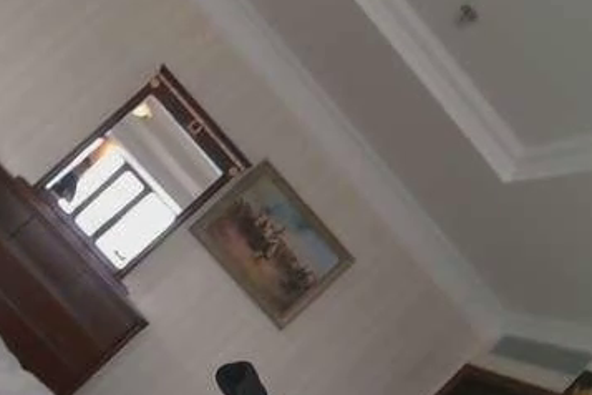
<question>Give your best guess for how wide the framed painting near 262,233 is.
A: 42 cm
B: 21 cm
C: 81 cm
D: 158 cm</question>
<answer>C</answer>
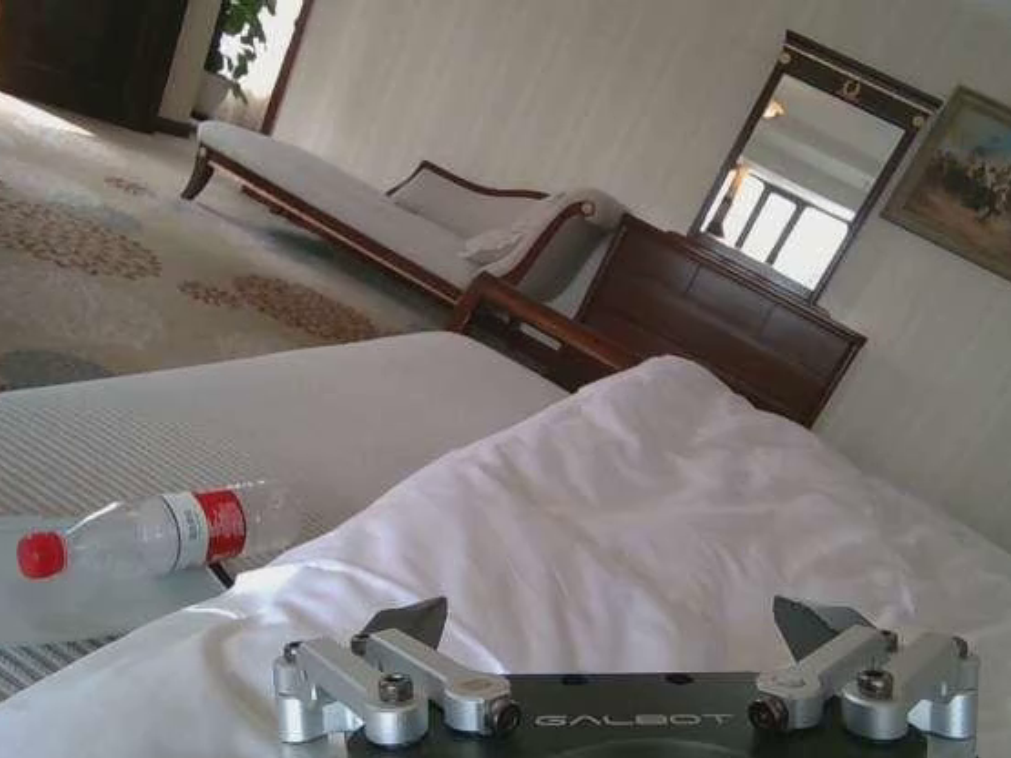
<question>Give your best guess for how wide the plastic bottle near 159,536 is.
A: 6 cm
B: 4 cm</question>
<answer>A</answer>
